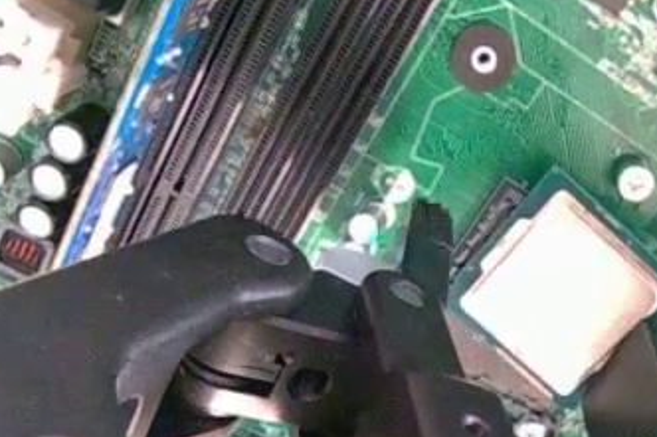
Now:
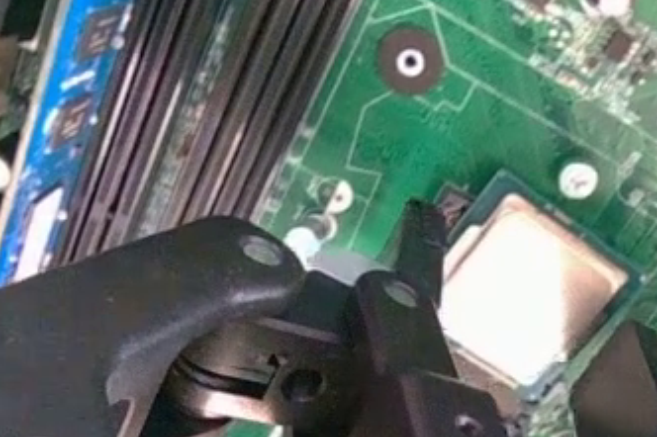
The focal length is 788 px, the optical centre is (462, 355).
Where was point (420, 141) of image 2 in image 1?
[485, 136]
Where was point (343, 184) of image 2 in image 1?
[405, 174]
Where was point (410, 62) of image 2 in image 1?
[483, 59]
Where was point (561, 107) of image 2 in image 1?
[624, 112]
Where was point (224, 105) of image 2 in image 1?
[299, 91]
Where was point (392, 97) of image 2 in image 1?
[462, 93]
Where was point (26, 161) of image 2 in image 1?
[117, 132]
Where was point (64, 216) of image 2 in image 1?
[131, 191]
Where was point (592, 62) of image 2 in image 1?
out of view
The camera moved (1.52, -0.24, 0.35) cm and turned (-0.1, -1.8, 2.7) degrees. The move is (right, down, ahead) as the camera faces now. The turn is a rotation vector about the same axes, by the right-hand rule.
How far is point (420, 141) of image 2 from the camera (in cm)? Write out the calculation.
Match in image 1: (485, 136)
Lens distortion: small
With the camera's turn undone = (485, 136) rotated by (0.1, 1.8, -2.7) degrees = (499, 133)
Parallax in x = 499 − 420 = 79 px
Pixels from centre = 499 − 462 = 37 px
Depth = (focal length × move right − pixels from centre × move ahead) / parallax = (788 × 1.52 − 37 × 0.35) / 79 = (1197.76 − 12.95) / 79 = 1184.81 / 79 = 15.0 cm
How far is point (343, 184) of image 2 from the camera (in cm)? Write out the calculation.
Match in image 1: (405, 174)
Lens distortion: small
With the camera's turn undone = (405, 174) rotated by (0.1, 1.8, -2.7) degrees = (421, 175)
Parallax in x = 421 − 343 = 78 px
Pixels from centre = 421 − 462 = -41 px
Depth = (focal length × move right − pixels from centre × move ahead) / parallax = (788 × 1.52 − (-41) × 0.35) / 78 = (1197.76 − (-14.35)) / 78 = 1212.11 / 78 = 15.5 cm
